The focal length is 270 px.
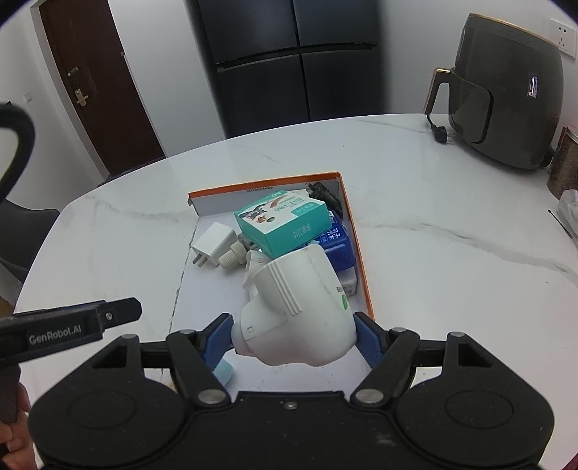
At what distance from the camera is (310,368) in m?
0.252

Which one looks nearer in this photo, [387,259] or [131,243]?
[387,259]

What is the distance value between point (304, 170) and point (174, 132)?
1.093 meters

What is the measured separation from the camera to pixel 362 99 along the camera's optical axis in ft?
4.091

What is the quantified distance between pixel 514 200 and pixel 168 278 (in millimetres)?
586

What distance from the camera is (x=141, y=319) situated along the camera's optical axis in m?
0.319

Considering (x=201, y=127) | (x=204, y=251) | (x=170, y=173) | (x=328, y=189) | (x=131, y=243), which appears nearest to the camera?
(x=204, y=251)

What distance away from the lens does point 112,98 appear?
162.9cm

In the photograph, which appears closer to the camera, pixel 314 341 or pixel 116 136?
pixel 314 341

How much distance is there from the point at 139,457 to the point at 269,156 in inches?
21.20

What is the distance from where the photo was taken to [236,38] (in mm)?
936

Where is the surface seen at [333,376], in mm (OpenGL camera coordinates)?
(43, -120, -244)

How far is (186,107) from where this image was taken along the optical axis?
3.702 feet

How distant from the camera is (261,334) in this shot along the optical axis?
0.382ft

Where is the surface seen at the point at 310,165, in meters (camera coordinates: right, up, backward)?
(0.037, 0.163, -0.476)

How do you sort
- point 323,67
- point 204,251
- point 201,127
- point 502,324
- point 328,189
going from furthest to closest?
point 201,127, point 323,67, point 328,189, point 204,251, point 502,324

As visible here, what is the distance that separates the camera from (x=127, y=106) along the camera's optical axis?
1.722 metres

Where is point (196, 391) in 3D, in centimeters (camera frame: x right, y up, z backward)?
(-2.3, -3.4, -5.8)

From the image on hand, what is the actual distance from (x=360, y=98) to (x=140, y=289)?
54.72 inches

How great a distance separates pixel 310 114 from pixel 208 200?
3.715 ft

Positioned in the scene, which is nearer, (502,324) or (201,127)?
(502,324)

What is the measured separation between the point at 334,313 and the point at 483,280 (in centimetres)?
28.1

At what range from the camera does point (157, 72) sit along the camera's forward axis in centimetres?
95.2
